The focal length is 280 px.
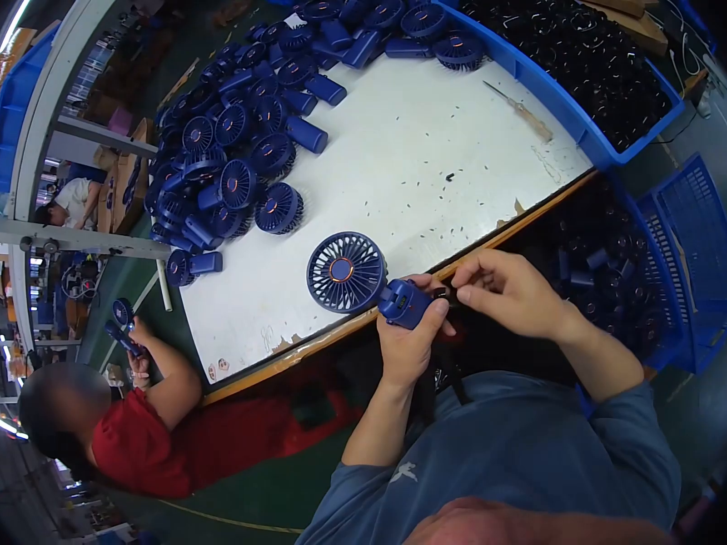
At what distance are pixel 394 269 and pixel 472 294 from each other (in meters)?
0.151

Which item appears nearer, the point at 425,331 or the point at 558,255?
the point at 425,331

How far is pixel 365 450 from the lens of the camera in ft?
1.169

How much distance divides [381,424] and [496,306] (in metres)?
0.221

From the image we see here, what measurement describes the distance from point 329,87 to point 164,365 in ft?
2.553

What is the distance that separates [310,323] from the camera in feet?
1.473

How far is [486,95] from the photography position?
0.359 metres

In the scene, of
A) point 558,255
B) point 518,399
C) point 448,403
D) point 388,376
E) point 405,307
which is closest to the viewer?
point 405,307

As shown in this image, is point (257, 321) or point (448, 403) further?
point (257, 321)

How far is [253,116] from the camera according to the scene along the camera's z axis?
478 millimetres

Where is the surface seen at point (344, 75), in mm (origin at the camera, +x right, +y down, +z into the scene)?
(-33, -401, 466)

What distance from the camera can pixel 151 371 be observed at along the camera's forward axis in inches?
27.33

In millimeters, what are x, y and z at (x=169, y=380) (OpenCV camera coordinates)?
(-449, 256, 503)

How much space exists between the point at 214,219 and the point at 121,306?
52.2 centimetres

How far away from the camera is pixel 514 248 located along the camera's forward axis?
63.1 centimetres

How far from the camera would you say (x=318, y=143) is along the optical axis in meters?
0.439

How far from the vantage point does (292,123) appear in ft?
1.470

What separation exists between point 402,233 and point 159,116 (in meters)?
1.303

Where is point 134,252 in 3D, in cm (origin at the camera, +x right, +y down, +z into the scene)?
(-58.3, -5.1, 53.8)

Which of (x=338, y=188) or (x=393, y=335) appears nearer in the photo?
(x=393, y=335)

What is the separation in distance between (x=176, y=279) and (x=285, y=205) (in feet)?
1.186

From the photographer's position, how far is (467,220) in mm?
367

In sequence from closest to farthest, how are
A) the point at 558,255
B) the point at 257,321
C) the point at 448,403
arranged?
the point at 448,403, the point at 257,321, the point at 558,255
